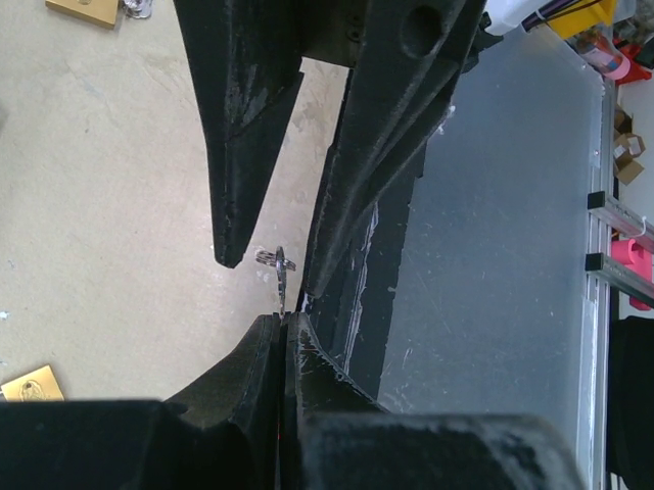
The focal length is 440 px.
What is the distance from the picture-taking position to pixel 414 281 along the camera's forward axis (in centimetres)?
51.9

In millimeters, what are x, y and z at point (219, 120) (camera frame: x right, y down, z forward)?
(-27, -31, 111)

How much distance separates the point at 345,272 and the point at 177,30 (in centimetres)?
28.4

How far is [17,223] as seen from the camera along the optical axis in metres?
0.31

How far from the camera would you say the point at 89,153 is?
1.125 feet

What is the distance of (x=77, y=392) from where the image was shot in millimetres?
316

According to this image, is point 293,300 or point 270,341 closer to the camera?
point 270,341

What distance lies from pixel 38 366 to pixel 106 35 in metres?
0.27

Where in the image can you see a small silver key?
(280,278)

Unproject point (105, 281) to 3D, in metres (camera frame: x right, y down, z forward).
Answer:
(-0.174, 0.029, 0.337)

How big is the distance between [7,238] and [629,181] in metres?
2.78

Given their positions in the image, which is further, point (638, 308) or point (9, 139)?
point (638, 308)

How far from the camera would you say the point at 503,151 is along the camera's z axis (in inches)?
25.68

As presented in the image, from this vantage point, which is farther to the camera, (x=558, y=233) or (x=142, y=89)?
(x=558, y=233)

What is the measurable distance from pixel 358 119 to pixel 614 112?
0.98 meters

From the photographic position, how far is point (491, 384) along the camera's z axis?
0.57 m

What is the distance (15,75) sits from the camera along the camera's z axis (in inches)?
12.61

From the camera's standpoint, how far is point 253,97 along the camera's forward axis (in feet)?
0.38
